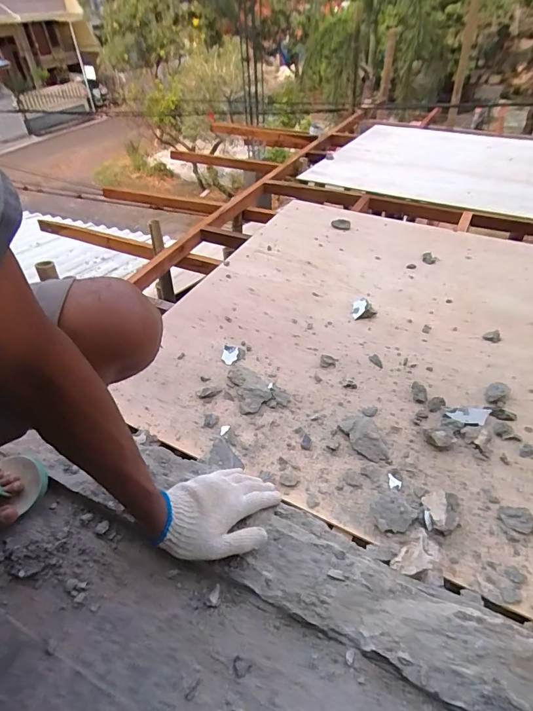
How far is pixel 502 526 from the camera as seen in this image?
0.68 m

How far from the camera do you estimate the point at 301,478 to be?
0.78 metres

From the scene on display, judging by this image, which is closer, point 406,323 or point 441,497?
point 441,497

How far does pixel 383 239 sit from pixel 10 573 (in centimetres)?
128.7

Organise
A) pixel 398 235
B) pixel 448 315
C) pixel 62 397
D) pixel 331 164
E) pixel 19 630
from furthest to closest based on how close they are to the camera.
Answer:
1. pixel 331 164
2. pixel 398 235
3. pixel 448 315
4. pixel 19 630
5. pixel 62 397

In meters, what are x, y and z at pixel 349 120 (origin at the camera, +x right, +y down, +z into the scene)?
(0.504, -1.429, 2.486)

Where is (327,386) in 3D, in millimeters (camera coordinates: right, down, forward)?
(141, 72, 940)

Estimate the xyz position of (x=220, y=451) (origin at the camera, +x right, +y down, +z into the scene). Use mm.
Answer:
(-92, 194, 825)

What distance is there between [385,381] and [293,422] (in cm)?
24.0

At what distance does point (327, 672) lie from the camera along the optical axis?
18.07 inches

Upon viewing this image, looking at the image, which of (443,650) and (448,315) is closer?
(443,650)

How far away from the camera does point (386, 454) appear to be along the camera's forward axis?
79.4 centimetres

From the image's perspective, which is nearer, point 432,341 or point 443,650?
point 443,650

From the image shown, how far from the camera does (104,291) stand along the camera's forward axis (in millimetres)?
436

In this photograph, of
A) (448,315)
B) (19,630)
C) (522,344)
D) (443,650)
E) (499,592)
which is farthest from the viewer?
(448,315)

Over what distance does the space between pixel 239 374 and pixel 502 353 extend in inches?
24.68

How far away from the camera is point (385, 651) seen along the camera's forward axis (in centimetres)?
45.1

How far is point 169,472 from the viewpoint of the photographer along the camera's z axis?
25.51 inches

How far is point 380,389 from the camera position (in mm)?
921

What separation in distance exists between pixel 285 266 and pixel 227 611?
1.00 meters

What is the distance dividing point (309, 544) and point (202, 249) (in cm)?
152.8

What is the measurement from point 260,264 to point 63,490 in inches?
35.06

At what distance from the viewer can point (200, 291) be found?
1.22m
